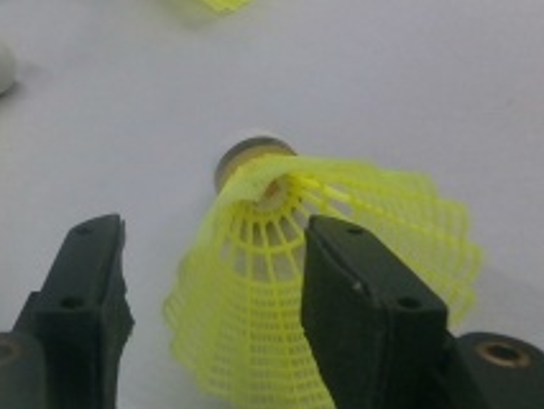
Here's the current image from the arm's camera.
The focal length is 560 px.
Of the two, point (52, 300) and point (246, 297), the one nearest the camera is point (52, 300).
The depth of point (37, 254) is 164 mm.
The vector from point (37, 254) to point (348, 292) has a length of 117 mm.
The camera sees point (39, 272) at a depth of 159 mm.
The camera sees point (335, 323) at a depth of 88 mm.
